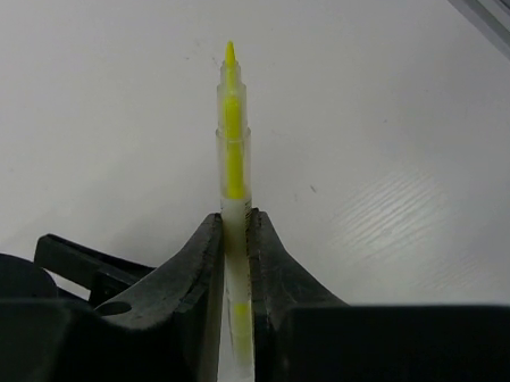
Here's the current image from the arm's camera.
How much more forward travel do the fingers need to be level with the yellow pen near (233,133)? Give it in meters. About 0.009 meters.
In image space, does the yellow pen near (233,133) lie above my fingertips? Yes.
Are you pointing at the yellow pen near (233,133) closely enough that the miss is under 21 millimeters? No
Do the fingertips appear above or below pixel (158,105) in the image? Below.
